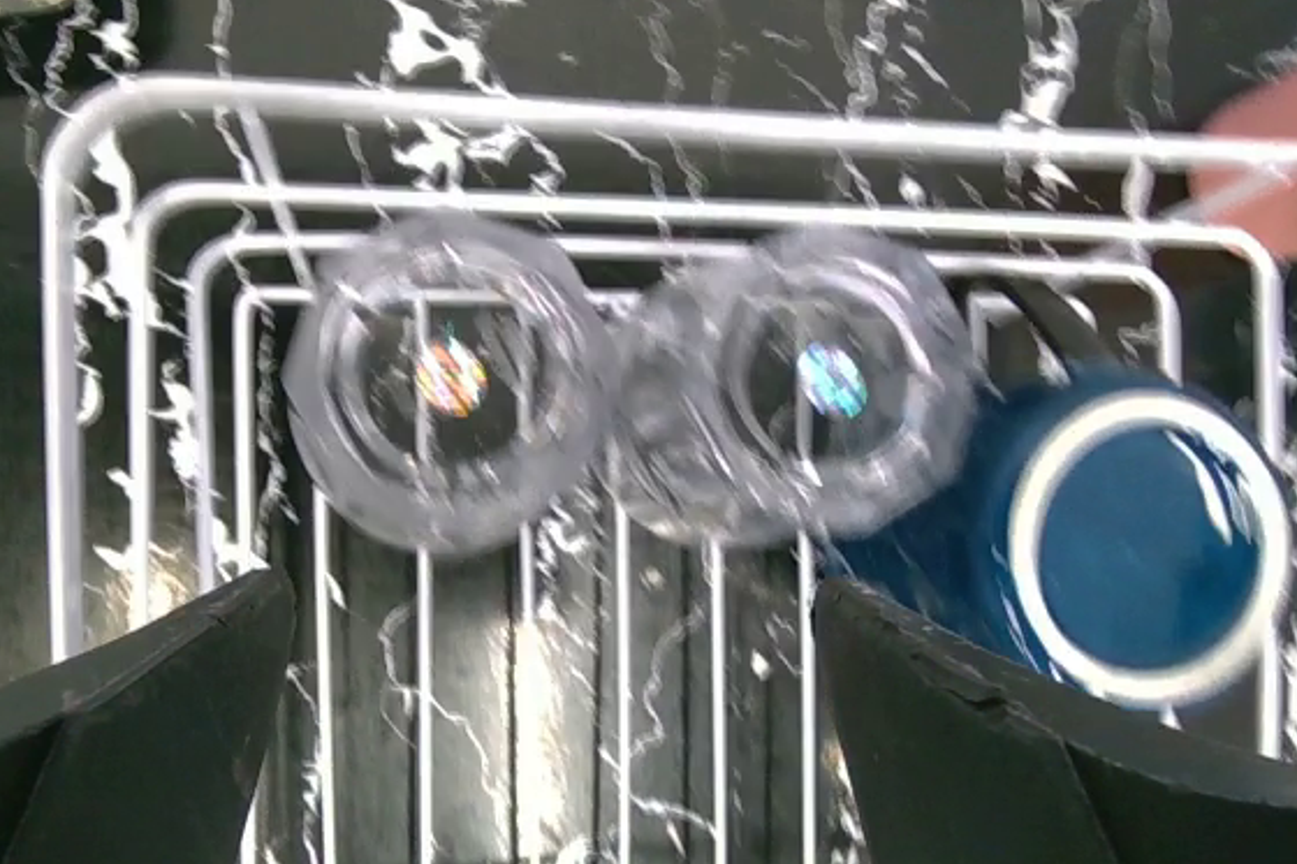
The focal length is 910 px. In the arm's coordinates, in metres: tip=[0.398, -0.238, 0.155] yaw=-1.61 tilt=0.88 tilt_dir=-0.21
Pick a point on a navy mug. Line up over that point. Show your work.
Navy mug: pixel (1108, 538)
Where the gripper would land: (472, 539)
Gap right in the picture ≈ 0.136 m
Gap up in the picture ≈ 0.007 m
Picture right, in the arm's axes = (cos(yaw), sin(yaw)) = (cos(-1.61), sin(-1.61)) = (-0.039, -0.999)
Picture up, in the arm's axes = (-sin(yaw), cos(yaw)) = (0.999, -0.039)
Move = gap right × picture right + gap up × picture up = 0.136 × (-0.039, -0.999) + 0.007 × (0.999, -0.039) = (0.002, -0.136) m
New position = tip + move = (0.398, -0.238) + (0.002, -0.136) = (0.400, -0.374) m
Length of the move = √(0.002² + (-0.136)²) = 0.136 m
Lined up to begin with (within 0.02 m)? 0.136 ≥ 0.02, so no
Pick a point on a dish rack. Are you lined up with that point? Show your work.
Dish rack: pixel (140, 100)
Where the gripper would land: (472, 539)
Gap right in the picture ≈ -0.072 m
Gap up in the picture ≈ 0.087 m
Picture right, in the arm's axes = (cos(yaw), sin(yaw)) = (cos(-1.61), sin(-1.61)) = (-0.039, -0.999)
Picture up, in the arm's axes = (-sin(yaw), cos(yaw)) = (0.999, -0.039)
Move = gap right × picture right + gap up × picture up = -0.072 × (-0.039, -0.999) + 0.087 × (0.999, -0.039) = (0.090, 0.069) m
New position = tip + move = (0.398, -0.238) + (0.090, 0.069) = (0.488, -0.169) m
Length of the move = √(0.090² + 0.069²) = 0.113 m
Lined up (within 0.02 m)? 0.113 ≥ 0.02, so no
